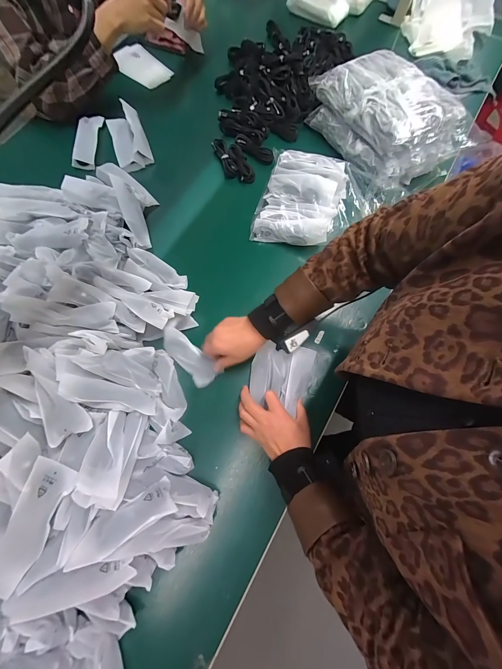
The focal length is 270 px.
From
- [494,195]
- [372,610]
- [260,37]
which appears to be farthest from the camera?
[260,37]

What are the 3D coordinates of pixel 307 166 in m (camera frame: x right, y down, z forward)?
(0.122, -0.362, 0.586)

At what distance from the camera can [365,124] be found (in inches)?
22.67

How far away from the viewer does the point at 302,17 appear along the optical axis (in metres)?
0.82

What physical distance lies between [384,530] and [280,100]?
0.87 m

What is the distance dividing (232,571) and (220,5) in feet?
4.71

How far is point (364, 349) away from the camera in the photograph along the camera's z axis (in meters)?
0.28

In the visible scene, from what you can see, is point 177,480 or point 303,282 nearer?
point 303,282

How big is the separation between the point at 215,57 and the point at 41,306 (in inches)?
32.97

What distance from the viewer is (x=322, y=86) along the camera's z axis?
0.62 meters

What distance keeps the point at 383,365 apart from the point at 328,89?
2.257 feet

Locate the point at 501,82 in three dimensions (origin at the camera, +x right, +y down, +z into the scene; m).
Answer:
(1.015, -1.021, 1.098)

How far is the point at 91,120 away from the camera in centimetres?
67.2

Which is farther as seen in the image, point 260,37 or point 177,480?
point 260,37

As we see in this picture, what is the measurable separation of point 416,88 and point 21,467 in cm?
96.0

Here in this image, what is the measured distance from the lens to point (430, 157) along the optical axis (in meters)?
0.59

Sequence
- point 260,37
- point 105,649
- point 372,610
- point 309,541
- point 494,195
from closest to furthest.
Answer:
point 494,195
point 372,610
point 309,541
point 105,649
point 260,37

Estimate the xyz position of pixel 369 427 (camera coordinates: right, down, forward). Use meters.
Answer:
(0.110, 0.086, 0.251)

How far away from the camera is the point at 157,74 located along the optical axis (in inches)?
30.33

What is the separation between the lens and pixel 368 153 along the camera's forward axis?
60.4 cm

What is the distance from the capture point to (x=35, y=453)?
0.38 metres

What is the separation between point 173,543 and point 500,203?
21.38 inches
